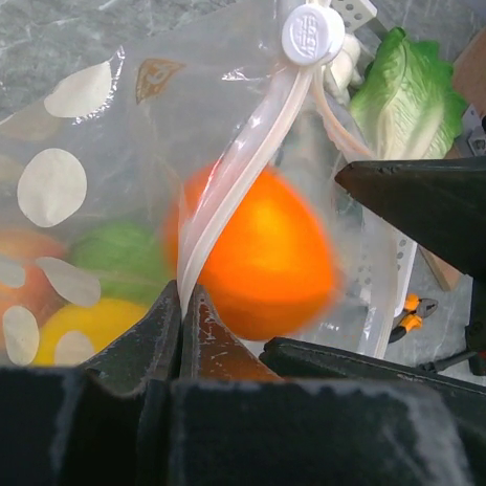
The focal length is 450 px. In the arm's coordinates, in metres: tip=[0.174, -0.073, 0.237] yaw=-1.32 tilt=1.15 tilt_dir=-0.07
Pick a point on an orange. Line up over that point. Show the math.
Orange: at (266, 279)
Where the gripper would land: (24, 299)
Error right in the picture ≈ 0.021 m
Error up in the picture ≈ 0.004 m
Picture right, in the arm's axes = (cos(yaw), sin(yaw)) = (cos(-1.32), sin(-1.32)) = (0.248, -0.969)
Picture up, in the arm's axes = (-sin(yaw), cos(yaw)) = (0.969, 0.248)
Move = error right × picture right + error up × picture up = 0.021 × (0.248, -0.969) + 0.004 × (0.969, 0.248) = (0.009, -0.019) m
New position = tip + move = (0.174, -0.073) + (0.009, -0.019) = (0.183, -0.092) m
Distance to move = √(0.009² + (-0.019)²) = 0.021 m
Lined up before moving (within 0.02 m)? 0.021 ≥ 0.02, so no
